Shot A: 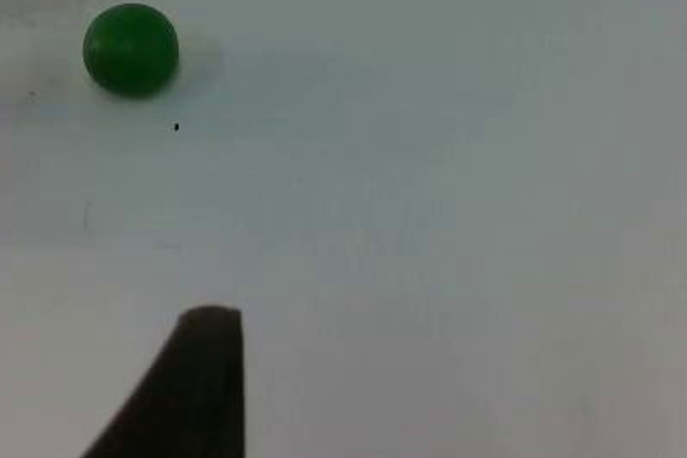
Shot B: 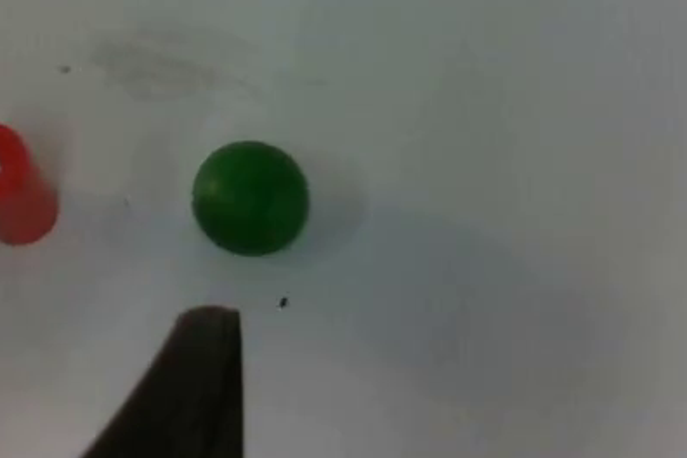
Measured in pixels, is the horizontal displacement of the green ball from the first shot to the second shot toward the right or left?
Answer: Right.
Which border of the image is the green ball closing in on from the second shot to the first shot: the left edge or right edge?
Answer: Left edge.
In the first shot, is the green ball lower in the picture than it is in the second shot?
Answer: No.
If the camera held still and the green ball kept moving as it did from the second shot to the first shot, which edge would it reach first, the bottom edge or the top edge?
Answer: The top edge.
